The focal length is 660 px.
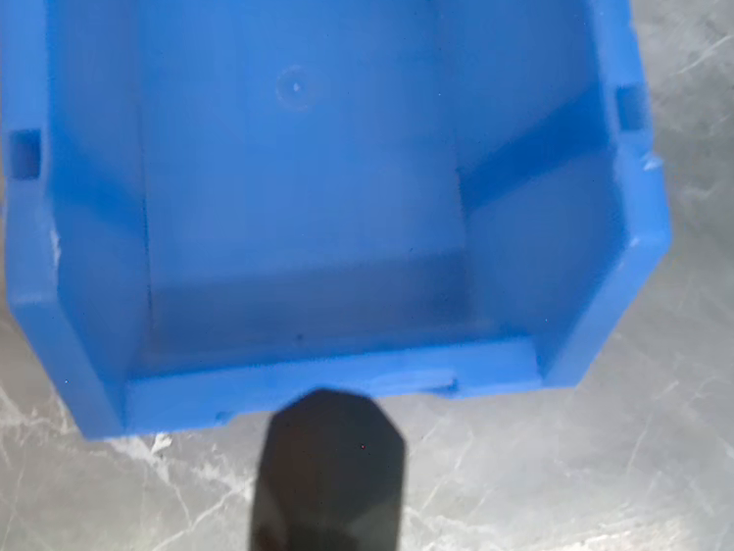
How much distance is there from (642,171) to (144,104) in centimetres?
18.4

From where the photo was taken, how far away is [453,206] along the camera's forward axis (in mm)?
270

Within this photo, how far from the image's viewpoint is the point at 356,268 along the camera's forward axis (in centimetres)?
26.4

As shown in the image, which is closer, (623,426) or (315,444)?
(315,444)

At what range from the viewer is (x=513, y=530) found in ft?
0.879

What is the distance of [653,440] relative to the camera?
11.00 inches

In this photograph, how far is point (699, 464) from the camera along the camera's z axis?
0.924 feet

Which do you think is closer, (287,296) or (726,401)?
(287,296)

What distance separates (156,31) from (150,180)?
0.189 ft

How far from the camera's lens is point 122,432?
0.192 m

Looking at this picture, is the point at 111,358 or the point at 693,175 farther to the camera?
the point at 693,175

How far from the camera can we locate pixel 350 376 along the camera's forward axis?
20.5 cm

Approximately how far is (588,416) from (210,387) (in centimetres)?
15.6

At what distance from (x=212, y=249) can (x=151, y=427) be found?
0.260 feet

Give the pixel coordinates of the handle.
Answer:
[330, 508]

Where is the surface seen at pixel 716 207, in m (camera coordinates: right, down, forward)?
(0.147, -0.029, 0.291)

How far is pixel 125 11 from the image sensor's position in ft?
0.779

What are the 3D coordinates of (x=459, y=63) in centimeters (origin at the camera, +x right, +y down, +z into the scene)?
(3.5, -7.9, 25.9)
